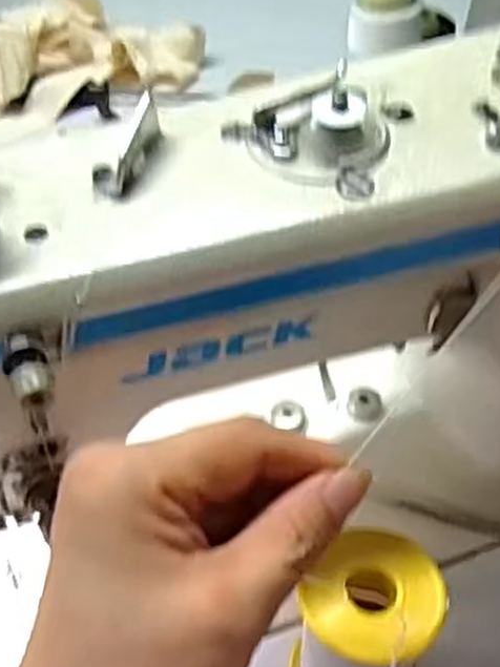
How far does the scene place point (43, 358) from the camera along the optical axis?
0.270 meters

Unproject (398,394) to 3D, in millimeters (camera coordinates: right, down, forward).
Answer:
(92, 38, 507)

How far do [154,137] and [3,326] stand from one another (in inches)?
3.85

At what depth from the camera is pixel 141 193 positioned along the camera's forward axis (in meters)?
0.296

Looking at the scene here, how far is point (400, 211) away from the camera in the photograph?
0.297 meters

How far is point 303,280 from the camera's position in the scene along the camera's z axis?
0.994ft

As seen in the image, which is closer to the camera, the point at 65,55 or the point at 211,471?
the point at 211,471

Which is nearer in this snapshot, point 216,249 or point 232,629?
point 232,629

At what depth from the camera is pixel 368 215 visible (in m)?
0.294

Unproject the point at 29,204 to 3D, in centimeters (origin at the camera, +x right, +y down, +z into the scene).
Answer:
(-7.8, -4.6, 29.2)

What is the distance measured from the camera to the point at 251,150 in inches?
12.19

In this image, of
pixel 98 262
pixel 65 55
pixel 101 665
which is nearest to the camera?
pixel 101 665

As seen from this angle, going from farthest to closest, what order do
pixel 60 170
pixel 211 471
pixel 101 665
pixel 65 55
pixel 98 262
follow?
pixel 65 55 → pixel 60 170 → pixel 98 262 → pixel 211 471 → pixel 101 665

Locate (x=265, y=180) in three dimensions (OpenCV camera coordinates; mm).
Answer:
(5, -55, 300)

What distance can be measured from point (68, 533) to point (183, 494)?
0.033m

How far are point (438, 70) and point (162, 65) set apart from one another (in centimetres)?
47.9

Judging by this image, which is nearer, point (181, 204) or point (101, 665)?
point (101, 665)

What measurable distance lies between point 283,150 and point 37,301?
0.353ft

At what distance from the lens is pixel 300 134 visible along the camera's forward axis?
30.9 cm

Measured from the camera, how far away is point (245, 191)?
0.297 metres

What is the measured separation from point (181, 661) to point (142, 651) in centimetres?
1.0

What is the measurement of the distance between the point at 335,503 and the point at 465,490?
0.855ft

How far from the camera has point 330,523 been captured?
234mm
